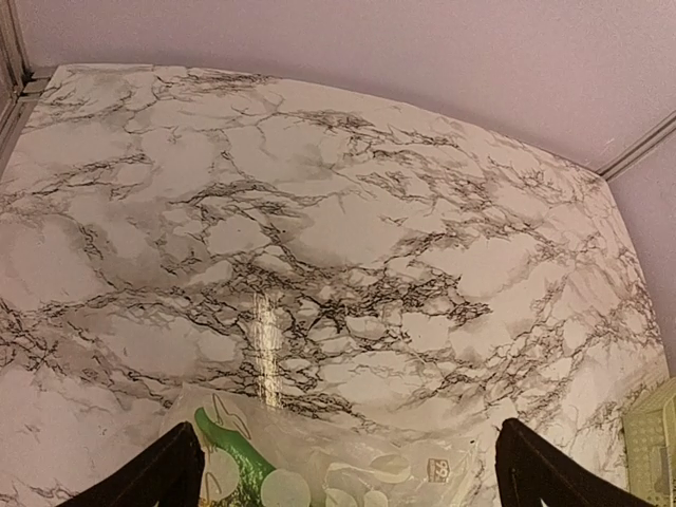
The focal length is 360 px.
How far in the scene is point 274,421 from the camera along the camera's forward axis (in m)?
0.261

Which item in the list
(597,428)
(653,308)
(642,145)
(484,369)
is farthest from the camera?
(642,145)

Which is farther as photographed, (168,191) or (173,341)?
(168,191)

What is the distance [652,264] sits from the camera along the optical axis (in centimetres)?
61.3

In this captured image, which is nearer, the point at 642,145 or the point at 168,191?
the point at 168,191

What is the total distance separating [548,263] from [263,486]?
1.567ft

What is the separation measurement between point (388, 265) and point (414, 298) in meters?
0.043

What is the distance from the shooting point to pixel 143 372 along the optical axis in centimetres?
24.0

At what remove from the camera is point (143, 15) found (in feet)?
1.032

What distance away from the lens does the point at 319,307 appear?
0.317 meters

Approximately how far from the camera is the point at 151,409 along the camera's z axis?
23.1cm

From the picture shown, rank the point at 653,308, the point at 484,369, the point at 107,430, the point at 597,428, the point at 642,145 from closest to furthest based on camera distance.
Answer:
the point at 107,430 < the point at 484,369 < the point at 597,428 < the point at 653,308 < the point at 642,145

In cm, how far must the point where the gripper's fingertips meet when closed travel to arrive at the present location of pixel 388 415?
22.4

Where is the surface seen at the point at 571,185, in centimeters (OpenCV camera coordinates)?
(45.8, -15.2, 60.9)

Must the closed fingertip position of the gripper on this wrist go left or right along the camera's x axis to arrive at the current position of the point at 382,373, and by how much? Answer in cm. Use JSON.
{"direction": "right", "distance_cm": 3.4}

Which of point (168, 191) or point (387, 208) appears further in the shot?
point (387, 208)

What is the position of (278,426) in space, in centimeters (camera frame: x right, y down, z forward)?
(-5.3, 13.2, 26.1)

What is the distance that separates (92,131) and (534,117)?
2.262ft

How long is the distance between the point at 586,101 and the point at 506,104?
0.181 meters

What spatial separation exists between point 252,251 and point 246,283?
1.23 inches

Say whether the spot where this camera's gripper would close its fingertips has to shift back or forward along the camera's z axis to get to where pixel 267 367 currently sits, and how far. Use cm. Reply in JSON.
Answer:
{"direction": "forward", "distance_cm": 18.6}

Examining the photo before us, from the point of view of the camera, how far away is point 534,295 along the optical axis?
1.412ft

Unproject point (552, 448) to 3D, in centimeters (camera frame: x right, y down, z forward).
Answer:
(5.2, 4.7, 7.0)

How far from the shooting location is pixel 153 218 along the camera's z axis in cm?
29.3

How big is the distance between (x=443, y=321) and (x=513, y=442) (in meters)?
0.283

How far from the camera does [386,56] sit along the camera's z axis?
43.8 cm

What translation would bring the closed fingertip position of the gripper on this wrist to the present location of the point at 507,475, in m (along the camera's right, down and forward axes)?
(0.046, 0.009, -0.010)
